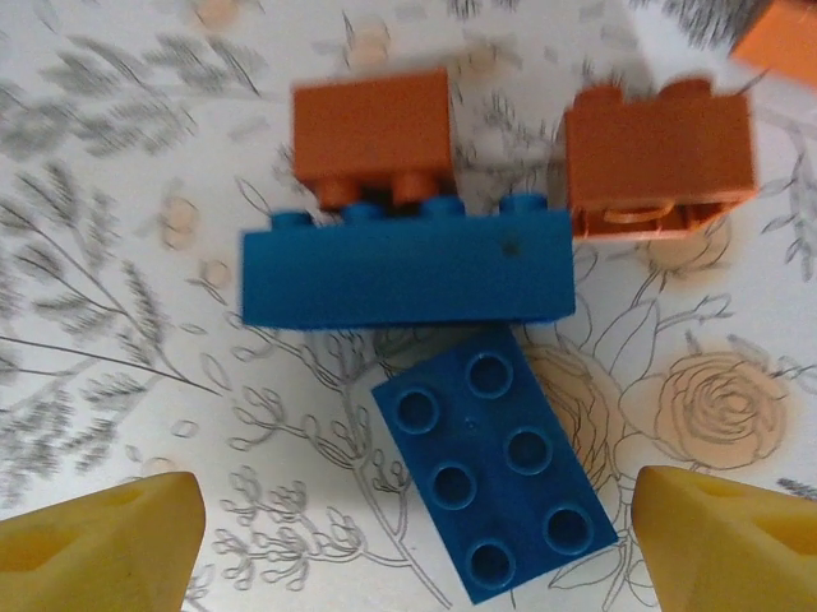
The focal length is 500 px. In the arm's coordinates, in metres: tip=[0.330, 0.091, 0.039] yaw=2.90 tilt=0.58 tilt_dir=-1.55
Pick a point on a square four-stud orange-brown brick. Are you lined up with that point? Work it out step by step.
Square four-stud orange-brown brick: at (375, 133)
Where the gripper would land: (422, 488)
Error right in the image ≈ -0.006 m
Error up in the image ≈ 0.067 m
Image right, in the arm's axes = (cos(yaw), sin(yaw)) = (cos(2.90), sin(2.90)) = (-0.971, 0.239)
Image up, in the arm's axes = (-sin(yaw), cos(yaw)) = (-0.239, -0.971)
Move = error right × image right + error up × image up = -0.006 × (-0.971, 0.239) + 0.067 × (-0.239, -0.971) = (-0.010, -0.066) m
Goal = tip + move = (0.330, 0.091) + (-0.010, -0.066) = (0.320, 0.025) m
Distance to move = √((-0.010)² + (-0.066)²) = 0.067 m
Lined up (within 0.02 m)? 0.067 ≥ 0.02, so no
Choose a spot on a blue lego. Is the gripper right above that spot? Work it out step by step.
Blue lego: at (506, 491)
Where the gripper would land: (422, 488)
Error right in the image ≈ 0.016 m
Error up in the image ≈ -0.001 m
Image right, in the arm's axes = (cos(yaw), sin(yaw)) = (cos(2.90), sin(2.90)) = (-0.971, 0.239)
Image up, in the arm's axes = (-sin(yaw), cos(yaw)) = (-0.239, -0.971)
Move = error right × image right + error up × image up = 0.016 × (-0.971, 0.239) + (-0.001) × (-0.239, -0.971) = (-0.015, 0.005) m
Goal = tip + move = (0.330, 0.091) + (-0.015, 0.005) = (0.315, 0.096) m
Distance to move = √((-0.015)² + 0.005²) = 0.016 m
Lined up (within 0.02 m)? 0.016 < 0.02, so yes
